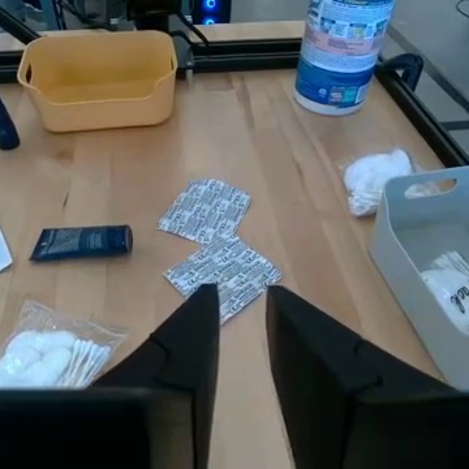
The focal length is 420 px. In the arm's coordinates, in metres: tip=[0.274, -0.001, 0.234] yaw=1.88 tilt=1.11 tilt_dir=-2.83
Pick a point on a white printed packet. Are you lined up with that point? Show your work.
White printed packet: pixel (227, 265)
Going straight down, the gripper lands: below the image
Gap right in the image ~ 0.009 m
Gap up in the image ~ 0.212 m
Image right, in the arm's axes = (cos(yaw), sin(yaw)) = (cos(1.88), sin(1.88)) = (-0.304, 0.953)
Image up, in the arm's axes = (-sin(yaw), cos(yaw)) = (-0.953, -0.304)
Move = gap right * image right + gap up * image up = 0.009 * (-0.304, 0.953) + 0.212 * (-0.953, -0.304) = (-0.205, -0.056) m
Goal = tip + move = (0.274, -0.001) + (-0.205, -0.056) = (0.069, -0.057) m
Distance to move = sqrt((-0.205)**2 + (-0.056)**2) = 0.213 m
Lined up (within 0.02 m)? 0.213 >= 0.02, so no
